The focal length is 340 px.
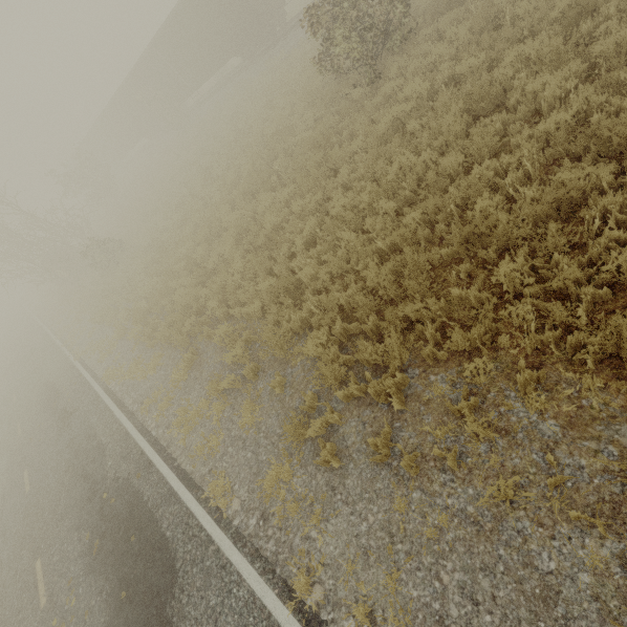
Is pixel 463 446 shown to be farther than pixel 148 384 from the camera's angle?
No

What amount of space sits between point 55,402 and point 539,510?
1690 centimetres

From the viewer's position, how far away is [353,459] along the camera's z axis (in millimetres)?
4826

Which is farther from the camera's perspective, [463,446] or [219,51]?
[219,51]

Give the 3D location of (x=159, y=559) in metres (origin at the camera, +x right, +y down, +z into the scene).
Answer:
(-2.69, 4.31, 5.95)

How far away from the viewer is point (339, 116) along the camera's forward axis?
34.6 feet

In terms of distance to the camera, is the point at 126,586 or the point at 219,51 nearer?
the point at 126,586

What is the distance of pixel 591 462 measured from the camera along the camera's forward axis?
3.28 m

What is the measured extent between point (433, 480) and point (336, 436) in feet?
5.19

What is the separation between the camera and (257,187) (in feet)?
41.1

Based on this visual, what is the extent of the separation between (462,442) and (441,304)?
76.9 inches

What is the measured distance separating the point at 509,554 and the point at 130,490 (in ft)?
24.7

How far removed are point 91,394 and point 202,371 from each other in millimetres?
6371

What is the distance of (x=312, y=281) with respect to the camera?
24.5ft

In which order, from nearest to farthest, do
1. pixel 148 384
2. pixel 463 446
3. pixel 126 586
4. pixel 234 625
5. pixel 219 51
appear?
pixel 463 446 < pixel 234 625 < pixel 126 586 < pixel 148 384 < pixel 219 51

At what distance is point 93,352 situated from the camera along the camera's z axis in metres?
14.6

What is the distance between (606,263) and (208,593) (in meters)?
7.00

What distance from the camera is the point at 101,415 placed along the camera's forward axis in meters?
10.6

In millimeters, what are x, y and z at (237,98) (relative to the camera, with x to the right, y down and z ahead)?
(-4783, -13612, 21034)

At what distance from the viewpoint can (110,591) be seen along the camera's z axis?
627 centimetres

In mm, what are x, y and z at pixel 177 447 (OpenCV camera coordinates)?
(-3034, 2990, 7563)

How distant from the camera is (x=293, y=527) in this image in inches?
193

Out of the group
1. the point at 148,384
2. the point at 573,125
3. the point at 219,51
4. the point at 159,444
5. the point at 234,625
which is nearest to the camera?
the point at 234,625
